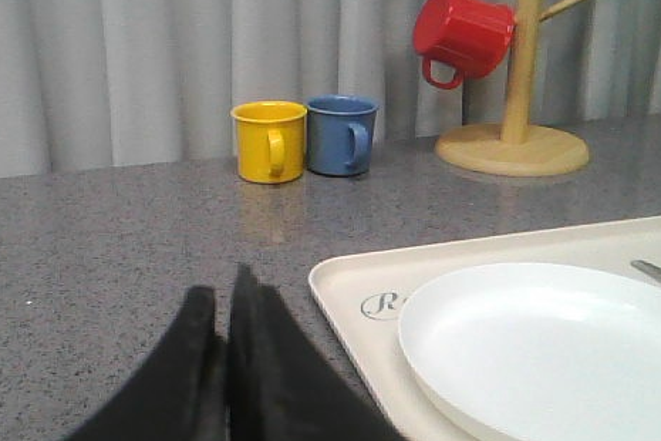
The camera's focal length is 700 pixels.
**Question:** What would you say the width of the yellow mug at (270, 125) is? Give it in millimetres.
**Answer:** 66 millimetres

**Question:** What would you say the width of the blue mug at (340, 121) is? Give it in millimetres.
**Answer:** 66 millimetres

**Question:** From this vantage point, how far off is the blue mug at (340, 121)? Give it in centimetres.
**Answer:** 67.9 centimetres

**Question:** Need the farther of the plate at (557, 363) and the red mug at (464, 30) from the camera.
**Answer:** the red mug

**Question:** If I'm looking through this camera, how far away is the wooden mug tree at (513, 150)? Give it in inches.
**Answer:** 28.7 inches

